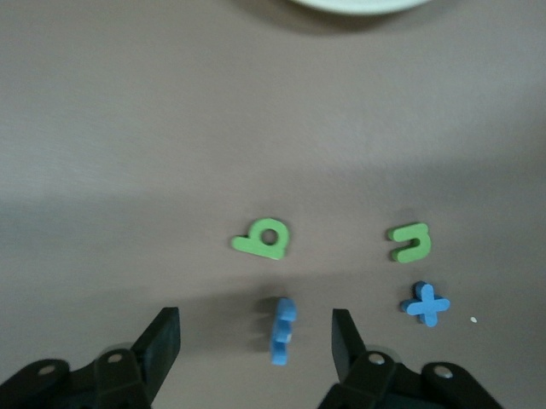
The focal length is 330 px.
If the green u-shaped letter at (424, 242) stays put and the blue letter at (281, 331) is nudged sideways toward it, is the blue letter at (281, 331) nudged left or right?

right

Suppose the green u-shaped letter at (424, 242) got nudged directly away from the blue letter at (281, 331). Would it move to the left or right in the image?

right

